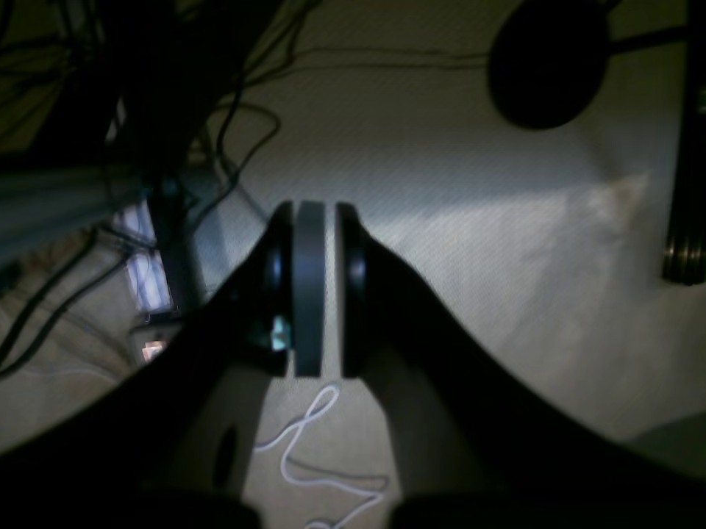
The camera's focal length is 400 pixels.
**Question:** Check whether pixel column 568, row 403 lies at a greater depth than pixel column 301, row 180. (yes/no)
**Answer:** yes

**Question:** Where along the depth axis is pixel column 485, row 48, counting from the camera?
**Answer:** 28.9 inches

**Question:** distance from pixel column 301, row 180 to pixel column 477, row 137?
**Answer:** 13.5 inches

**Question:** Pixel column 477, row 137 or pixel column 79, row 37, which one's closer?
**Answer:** pixel column 79, row 37

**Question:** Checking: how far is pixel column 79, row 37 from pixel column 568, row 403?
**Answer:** 48.5 inches

